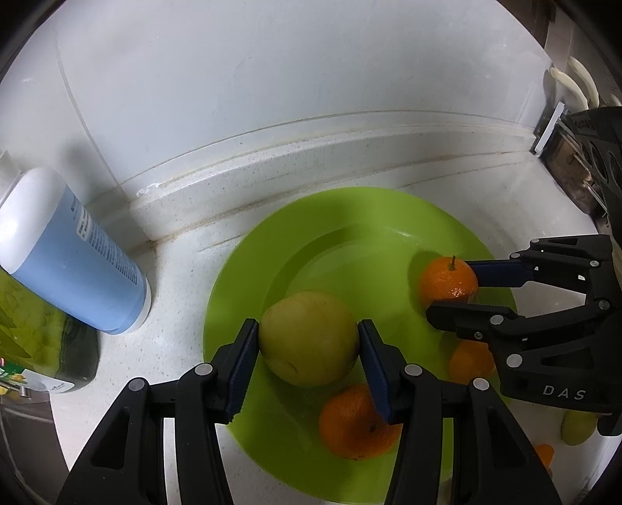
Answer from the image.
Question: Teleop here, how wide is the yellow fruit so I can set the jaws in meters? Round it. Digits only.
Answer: 0.05

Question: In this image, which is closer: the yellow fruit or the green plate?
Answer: yellow fruit

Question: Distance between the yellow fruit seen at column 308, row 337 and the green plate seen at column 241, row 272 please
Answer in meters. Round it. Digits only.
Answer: 0.07

